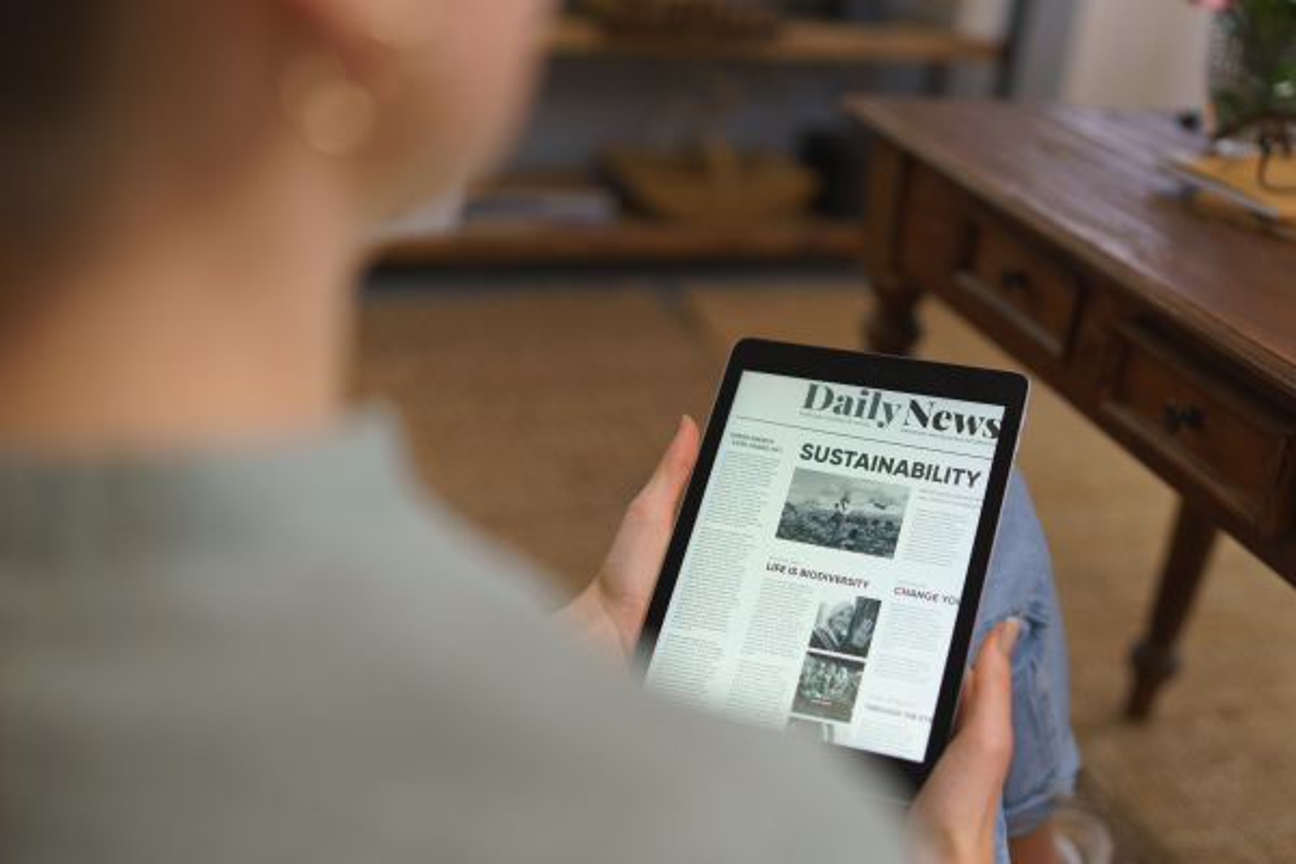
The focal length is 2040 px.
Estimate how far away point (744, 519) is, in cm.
116.1
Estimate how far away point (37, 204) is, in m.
0.663
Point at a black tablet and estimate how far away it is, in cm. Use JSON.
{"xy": [834, 547], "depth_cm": 114.9}
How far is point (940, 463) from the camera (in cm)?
115.2
